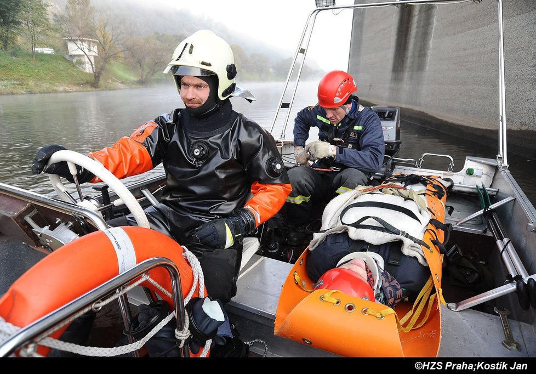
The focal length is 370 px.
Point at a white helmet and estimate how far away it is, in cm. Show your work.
Position in the image: (205, 61)
Opposite edges: (176, 47), (235, 75)
Apparent span = sqrt((235 - 176)^2 + (75 - 47)^2) = 65 px
Real span ≈ 28.5 cm
Depth = focal length * real span / apparent span = 370 * 28.5 / 65 = 162.2 cm
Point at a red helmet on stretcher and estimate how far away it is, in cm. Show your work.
Position in the image: (355, 276)
Opposite edges: (316, 283), (382, 267)
Apparent span = sqrt((382 - 316)^2 + (283 - 267)^2) = 68 px
Real span ≈ 25.4 cm
Depth = focal length * real span / apparent span = 370 * 25.4 / 68 = 138.2 cm
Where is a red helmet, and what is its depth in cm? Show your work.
Position in the image: (346, 283)
Opposite edges: (320, 277), (373, 292)
Apparent span = sqrt((373 - 320)^2 + (292 - 277)^2) = 55 px
Real span ≈ 19.7 cm
Depth = focal length * real span / apparent span = 370 * 19.7 / 55 = 132.5 cm
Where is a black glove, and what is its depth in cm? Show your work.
Position in the image: (226, 230)
Opposite edges: (197, 240), (254, 219)
Apparent span = sqrt((254 - 197)^2 + (240 - 219)^2) = 61 px
Real span ≈ 23.8 cm
Depth = focal length * real span / apparent span = 370 * 23.8 / 61 = 144.4 cm
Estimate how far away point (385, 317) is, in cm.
115.7
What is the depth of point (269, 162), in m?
1.694
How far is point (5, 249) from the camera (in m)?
1.694
